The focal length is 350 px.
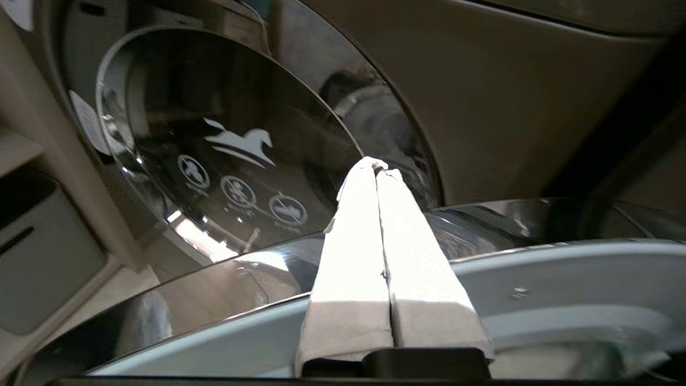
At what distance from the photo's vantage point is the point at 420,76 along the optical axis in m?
0.270

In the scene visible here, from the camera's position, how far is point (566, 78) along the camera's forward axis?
0.240 m

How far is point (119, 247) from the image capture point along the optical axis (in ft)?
3.154

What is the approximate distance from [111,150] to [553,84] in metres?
0.556

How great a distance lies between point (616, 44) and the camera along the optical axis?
0.718 ft

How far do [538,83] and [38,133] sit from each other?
750 mm

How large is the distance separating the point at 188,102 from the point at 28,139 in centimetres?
44.3

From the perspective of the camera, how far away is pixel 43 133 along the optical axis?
0.596m

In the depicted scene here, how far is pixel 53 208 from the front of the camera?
71.4cm

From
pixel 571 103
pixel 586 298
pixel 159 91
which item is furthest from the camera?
pixel 159 91

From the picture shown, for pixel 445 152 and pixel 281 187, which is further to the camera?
pixel 281 187

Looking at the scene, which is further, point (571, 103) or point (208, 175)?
point (208, 175)

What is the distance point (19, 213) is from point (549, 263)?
34.23 inches

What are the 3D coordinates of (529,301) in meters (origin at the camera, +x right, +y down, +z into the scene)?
(0.079, 0.045, 0.147)

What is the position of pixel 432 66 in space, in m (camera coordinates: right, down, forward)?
(0.067, -0.096, 0.261)

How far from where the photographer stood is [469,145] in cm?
30.7

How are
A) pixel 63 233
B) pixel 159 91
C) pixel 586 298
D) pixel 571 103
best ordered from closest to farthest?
pixel 586 298
pixel 571 103
pixel 159 91
pixel 63 233

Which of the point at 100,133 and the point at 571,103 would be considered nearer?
the point at 571,103

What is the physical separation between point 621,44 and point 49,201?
908mm

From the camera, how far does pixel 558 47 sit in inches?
8.91

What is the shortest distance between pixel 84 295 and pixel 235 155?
81.1cm

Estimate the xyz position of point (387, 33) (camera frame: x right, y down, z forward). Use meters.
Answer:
(0.032, -0.116, 0.253)

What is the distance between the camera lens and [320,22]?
0.264 meters
